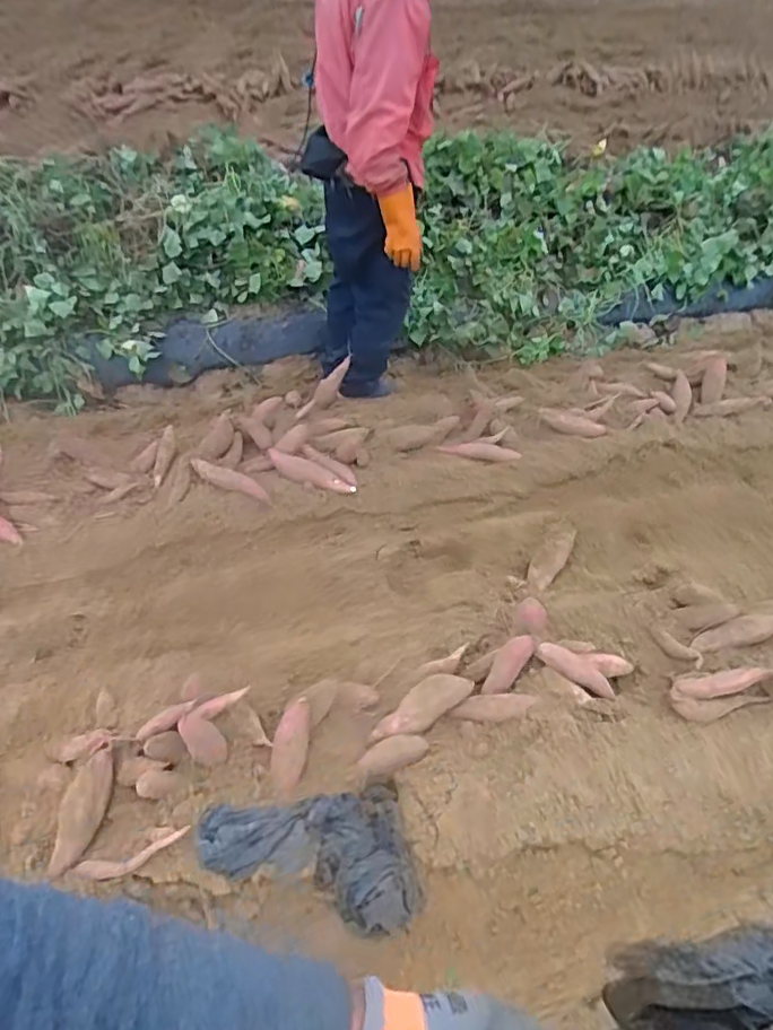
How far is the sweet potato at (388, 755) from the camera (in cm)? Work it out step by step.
Endpoints: (359, 771), (425, 737)
Real span: about 17.3 cm
Span in the image = sqrt((425 - 359)^2 + (771 - 737)^2) = 74 px
Focal length: about 640 px
Depth = focal length * real span / span in the image = 640 * 17.3 / 74 = 149.6 cm
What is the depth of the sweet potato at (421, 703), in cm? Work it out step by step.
Endpoints: (372, 741), (456, 675)
Real span: about 25.7 cm
Span in the image = sqrt((456 - 372)^2 + (741 - 675)^2) = 107 px
Depth = focal length * real span / span in the image = 640 * 25.7 / 107 = 153.7 cm
